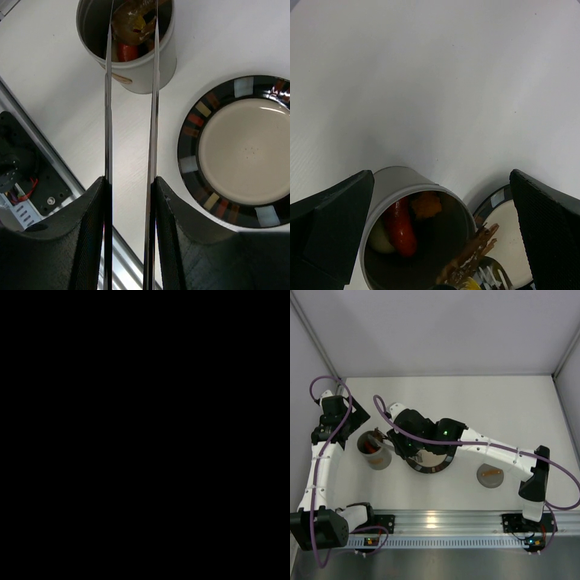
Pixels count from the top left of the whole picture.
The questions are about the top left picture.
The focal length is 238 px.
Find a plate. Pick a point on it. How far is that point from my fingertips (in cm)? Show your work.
Where the fingertips would meet: at (130, 179), depth ≈ 14.9 cm
Plate: at (196, 164), depth ≈ 36.3 cm
Forward = object depth − fingertip depth = 36.3 − 14.9 = 21.4 cm
Right of the fingertips ≈ 9.7 cm
Down from the fingertips ≈ 0.6 cm
Straight-line distance = √(forward² + right² + down²) = √(21.4² + 9.7² + 0.6²) = 23.5 cm
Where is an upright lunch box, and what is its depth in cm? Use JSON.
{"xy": [147, 70], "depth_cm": 27.5}
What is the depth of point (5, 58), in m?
0.438
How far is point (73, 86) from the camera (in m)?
0.415
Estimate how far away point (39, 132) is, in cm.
43.0
